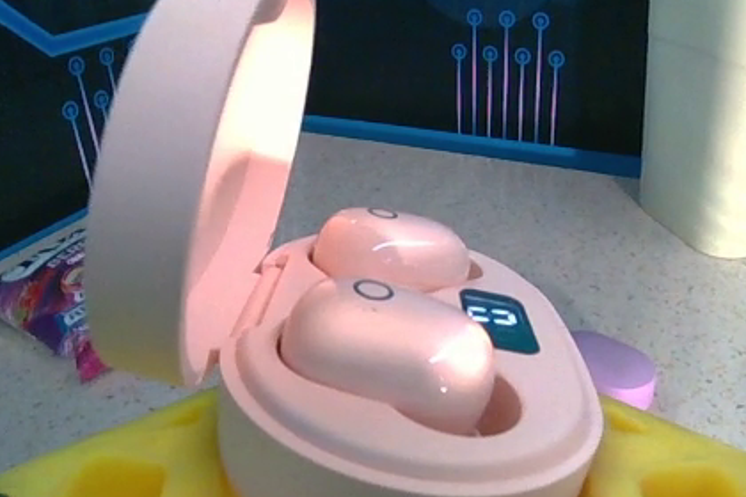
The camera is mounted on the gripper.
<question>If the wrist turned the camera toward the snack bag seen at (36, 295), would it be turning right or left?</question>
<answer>Left</answer>
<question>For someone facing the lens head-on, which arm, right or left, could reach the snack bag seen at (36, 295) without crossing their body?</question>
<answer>Right</answer>
